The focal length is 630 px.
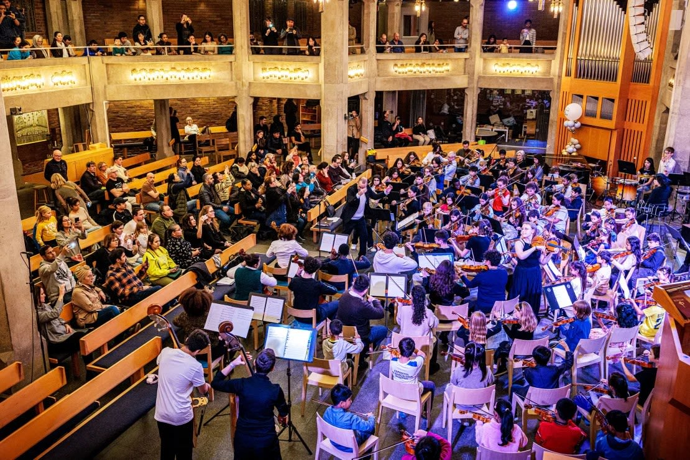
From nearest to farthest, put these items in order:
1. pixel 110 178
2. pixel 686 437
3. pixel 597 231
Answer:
pixel 686 437 < pixel 597 231 < pixel 110 178

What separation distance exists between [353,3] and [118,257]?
1664 cm

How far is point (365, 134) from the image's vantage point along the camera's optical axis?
702 inches

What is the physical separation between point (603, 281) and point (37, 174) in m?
11.3

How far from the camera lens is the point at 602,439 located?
497 cm

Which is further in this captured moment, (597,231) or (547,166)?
(547,166)

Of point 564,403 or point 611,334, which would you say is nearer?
point 564,403

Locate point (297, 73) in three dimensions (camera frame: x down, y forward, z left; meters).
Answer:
(-4.00, 16.12, 1.21)

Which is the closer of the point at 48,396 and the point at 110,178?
the point at 48,396

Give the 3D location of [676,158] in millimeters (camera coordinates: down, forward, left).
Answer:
(-1584, 14070, -7367)

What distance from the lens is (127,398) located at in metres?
6.29

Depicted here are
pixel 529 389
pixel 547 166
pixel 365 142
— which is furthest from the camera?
pixel 365 142

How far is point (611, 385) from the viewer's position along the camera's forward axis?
560 centimetres

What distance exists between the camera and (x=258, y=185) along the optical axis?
42.7 ft

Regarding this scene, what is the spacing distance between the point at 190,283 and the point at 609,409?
533cm

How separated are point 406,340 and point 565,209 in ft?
19.0

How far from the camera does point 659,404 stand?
508cm

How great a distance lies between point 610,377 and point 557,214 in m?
5.10

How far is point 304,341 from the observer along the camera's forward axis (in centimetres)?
595

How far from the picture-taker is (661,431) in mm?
4824

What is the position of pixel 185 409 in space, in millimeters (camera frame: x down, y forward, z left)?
(1486, 5238, 1321)

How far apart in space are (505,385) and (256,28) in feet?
51.9

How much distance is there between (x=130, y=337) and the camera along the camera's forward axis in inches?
289
